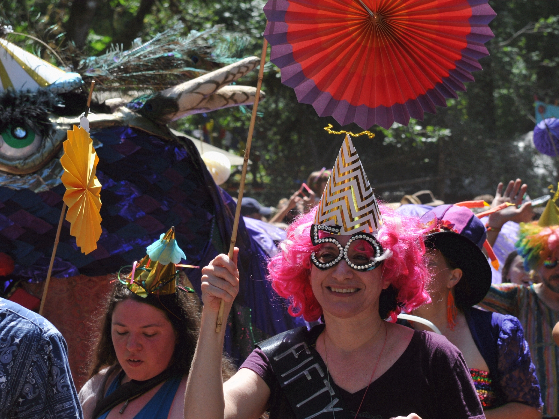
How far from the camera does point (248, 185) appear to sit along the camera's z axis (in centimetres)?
2320

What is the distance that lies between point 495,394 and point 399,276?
102 centimetres

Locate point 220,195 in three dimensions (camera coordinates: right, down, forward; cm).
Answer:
(-31, -7, 666)

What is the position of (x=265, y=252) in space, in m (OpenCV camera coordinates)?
(-0.08, 0.24, 7.04)

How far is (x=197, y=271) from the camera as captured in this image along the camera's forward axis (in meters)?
6.22

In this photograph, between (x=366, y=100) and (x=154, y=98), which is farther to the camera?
(x=154, y=98)

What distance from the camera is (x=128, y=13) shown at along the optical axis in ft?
76.7

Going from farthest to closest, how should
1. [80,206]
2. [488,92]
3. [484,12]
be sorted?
1. [488,92]
2. [80,206]
3. [484,12]

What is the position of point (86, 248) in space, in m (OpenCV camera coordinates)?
(-0.77, 0.16, 5.12)

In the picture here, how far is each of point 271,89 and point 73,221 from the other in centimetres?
1807

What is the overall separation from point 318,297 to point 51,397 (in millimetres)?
944

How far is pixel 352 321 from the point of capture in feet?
12.9

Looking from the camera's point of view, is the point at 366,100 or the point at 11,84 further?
the point at 11,84

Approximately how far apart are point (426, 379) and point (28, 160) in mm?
3025

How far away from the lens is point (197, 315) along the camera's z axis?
507 centimetres

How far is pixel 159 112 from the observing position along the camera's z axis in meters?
6.61

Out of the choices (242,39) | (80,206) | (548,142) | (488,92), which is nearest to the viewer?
(80,206)

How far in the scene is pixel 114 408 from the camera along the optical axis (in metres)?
4.72

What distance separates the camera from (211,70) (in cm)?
739

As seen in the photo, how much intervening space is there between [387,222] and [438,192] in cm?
2051

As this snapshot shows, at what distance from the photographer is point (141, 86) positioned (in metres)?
6.96

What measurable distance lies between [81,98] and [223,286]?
3.32m
